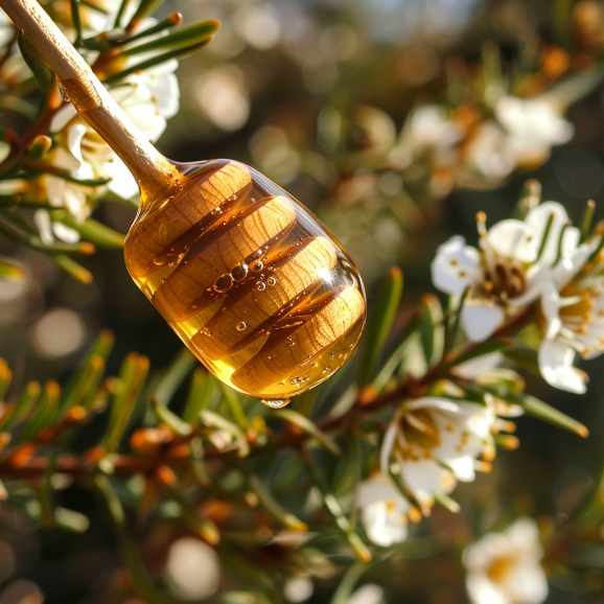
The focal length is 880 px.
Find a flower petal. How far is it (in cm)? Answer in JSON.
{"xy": [456, 266], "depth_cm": 14.9}
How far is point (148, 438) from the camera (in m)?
0.157
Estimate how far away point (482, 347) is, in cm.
14.1
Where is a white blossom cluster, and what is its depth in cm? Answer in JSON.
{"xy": [532, 283], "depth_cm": 14.4}
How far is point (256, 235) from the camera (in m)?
0.114
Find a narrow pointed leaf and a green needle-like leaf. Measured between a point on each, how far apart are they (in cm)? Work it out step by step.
Narrow pointed leaf: pixel (126, 542), depth ≈ 16.0 cm
Green needle-like leaf: pixel (380, 324), depth ≈ 15.2 cm
Gap in the image plane ≈ 6.0 cm
Depth gap = 16.0 - 15.2 = 0.8 cm
Total distance = √(gap in the image plane² + depth gap²) = √(6.0² + 0.8²) = 6.1 cm
